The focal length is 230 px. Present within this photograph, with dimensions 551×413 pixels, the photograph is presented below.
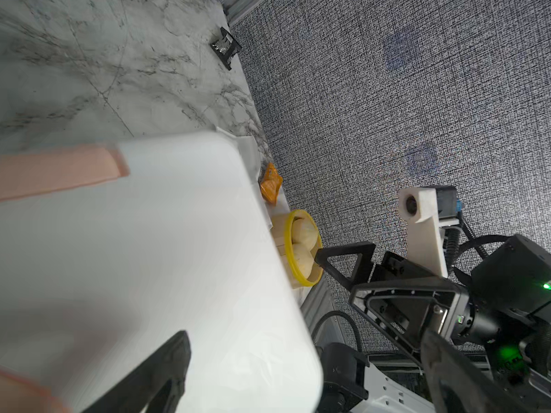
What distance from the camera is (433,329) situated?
152 mm

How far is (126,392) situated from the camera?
0.222 ft

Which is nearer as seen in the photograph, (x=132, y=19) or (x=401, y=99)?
(x=132, y=19)

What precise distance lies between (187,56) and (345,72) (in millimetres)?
355

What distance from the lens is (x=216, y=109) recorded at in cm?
46.2

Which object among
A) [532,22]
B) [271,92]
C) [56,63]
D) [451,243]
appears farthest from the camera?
[271,92]

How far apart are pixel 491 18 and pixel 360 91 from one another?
0.266 m

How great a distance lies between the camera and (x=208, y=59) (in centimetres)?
47.6

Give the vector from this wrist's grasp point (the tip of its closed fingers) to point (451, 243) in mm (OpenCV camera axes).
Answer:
(156, -19, 106)

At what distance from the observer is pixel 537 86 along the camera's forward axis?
394 millimetres

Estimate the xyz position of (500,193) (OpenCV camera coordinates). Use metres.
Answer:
(0.495, -0.027, 0.453)

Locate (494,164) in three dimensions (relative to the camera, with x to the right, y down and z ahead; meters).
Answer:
(0.473, -0.085, 0.449)

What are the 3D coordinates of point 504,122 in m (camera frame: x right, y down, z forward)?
(0.473, -0.164, 0.428)

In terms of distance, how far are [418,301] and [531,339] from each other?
152 millimetres

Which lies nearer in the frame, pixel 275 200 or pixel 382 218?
pixel 275 200

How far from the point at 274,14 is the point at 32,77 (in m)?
0.545

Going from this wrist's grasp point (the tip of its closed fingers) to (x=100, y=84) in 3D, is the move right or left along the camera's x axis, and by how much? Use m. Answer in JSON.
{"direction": "left", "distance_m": 0.211}

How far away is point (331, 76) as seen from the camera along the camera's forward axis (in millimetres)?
572

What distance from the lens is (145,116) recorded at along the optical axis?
0.332 m

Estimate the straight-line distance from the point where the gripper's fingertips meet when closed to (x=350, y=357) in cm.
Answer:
34.0

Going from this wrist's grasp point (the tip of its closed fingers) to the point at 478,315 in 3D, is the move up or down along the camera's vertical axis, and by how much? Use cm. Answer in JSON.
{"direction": "down", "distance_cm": 5.0}

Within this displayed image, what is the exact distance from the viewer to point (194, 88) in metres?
0.424

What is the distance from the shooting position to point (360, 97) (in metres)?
0.552

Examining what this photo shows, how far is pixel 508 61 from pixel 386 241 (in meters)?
0.430

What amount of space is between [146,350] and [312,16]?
684 millimetres

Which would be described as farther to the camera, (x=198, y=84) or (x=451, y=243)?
(x=198, y=84)

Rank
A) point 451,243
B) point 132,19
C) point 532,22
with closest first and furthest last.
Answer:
point 451,243
point 132,19
point 532,22
